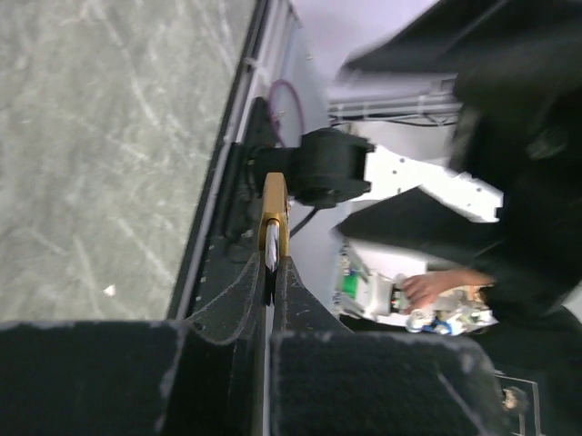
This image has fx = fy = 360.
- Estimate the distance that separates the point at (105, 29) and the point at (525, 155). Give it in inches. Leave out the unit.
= 11.9
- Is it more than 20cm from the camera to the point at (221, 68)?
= Yes.
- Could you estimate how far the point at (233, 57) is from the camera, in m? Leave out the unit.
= 0.432
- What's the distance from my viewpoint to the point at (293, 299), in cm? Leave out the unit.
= 9.4
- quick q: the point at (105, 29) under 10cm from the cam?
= No.
